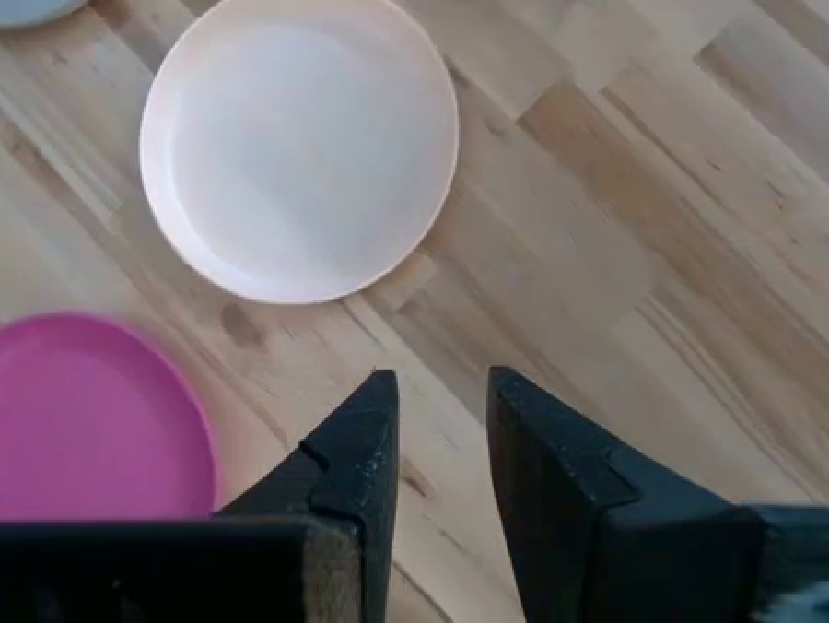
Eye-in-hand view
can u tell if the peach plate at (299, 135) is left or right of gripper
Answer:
left
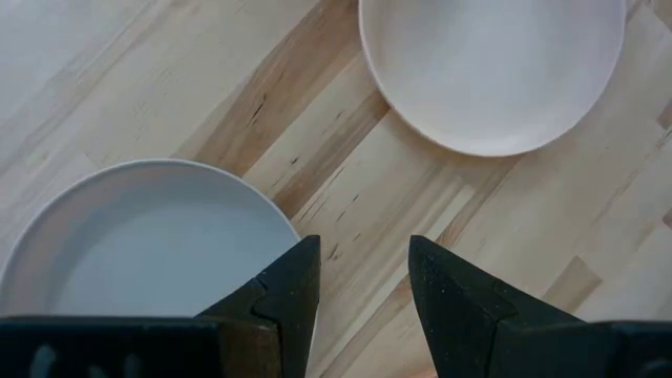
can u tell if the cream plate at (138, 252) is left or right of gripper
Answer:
left
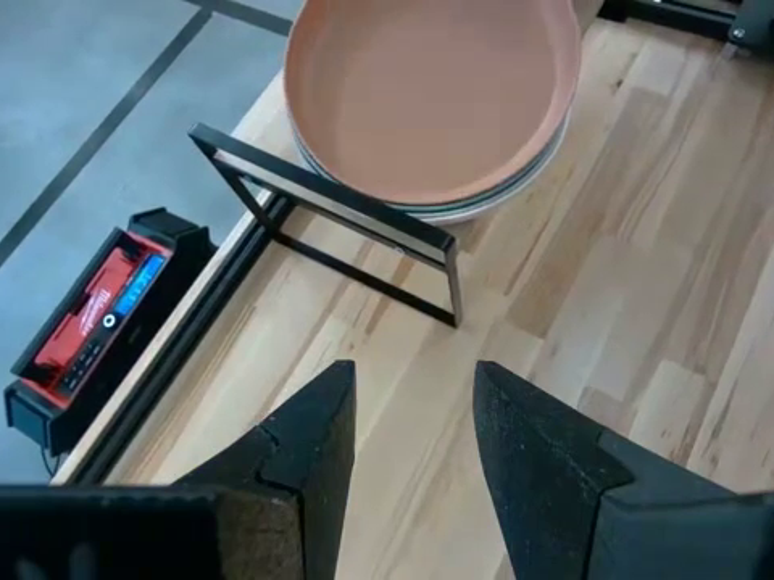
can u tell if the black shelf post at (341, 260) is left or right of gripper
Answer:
left
